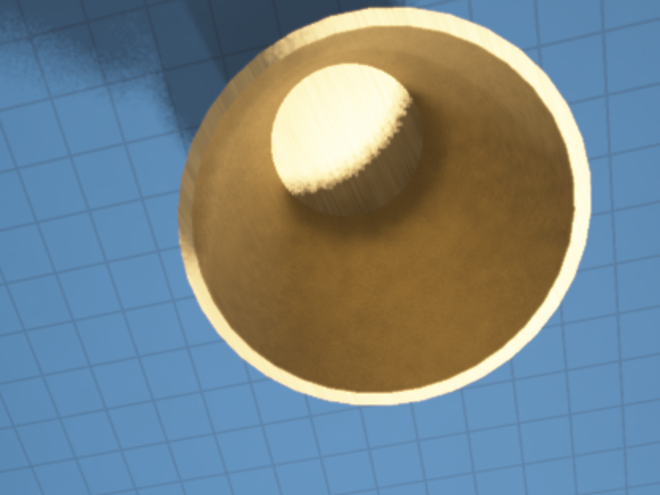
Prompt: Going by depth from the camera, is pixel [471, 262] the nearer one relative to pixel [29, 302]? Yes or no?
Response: yes

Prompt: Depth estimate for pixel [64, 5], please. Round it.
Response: 9 in

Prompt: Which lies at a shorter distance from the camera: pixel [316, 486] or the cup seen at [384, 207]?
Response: the cup seen at [384, 207]

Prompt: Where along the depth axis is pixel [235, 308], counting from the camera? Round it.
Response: 6 in

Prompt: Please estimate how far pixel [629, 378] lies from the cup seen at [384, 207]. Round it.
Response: 5 in

